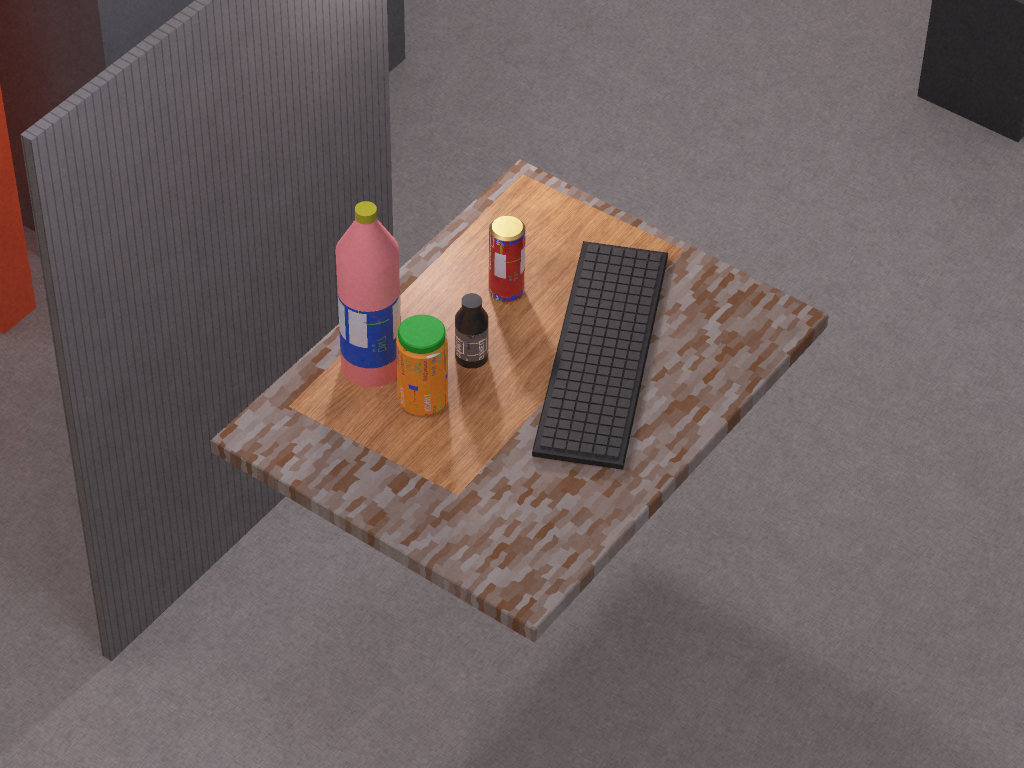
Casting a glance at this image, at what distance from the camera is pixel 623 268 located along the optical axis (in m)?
4.126

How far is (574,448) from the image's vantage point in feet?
12.723

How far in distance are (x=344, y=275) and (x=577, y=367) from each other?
383 mm

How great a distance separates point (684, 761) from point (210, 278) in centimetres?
107.3

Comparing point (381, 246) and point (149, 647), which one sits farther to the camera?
point (149, 647)

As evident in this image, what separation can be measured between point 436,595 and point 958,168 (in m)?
1.460

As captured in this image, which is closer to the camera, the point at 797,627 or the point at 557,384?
the point at 557,384

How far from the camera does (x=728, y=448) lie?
4862mm

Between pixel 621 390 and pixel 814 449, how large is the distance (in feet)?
3.239

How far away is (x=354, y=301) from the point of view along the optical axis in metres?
3.854

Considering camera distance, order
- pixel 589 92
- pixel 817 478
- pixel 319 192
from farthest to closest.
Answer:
pixel 589 92 → pixel 817 478 → pixel 319 192

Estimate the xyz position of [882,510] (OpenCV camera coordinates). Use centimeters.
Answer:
(63.9, 21.8, 476.7)

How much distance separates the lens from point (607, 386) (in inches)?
156.08

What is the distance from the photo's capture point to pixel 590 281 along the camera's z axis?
13.482 ft

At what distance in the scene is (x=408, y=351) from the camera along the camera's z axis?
12.635 ft

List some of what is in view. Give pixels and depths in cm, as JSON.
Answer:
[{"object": "jar", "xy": [422, 365], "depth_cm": 385.7}, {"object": "keyboard", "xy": [601, 356], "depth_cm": 400.5}]

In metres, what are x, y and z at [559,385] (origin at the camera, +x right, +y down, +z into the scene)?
(0.068, 0.002, 3.961)

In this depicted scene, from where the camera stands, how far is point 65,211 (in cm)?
383.5
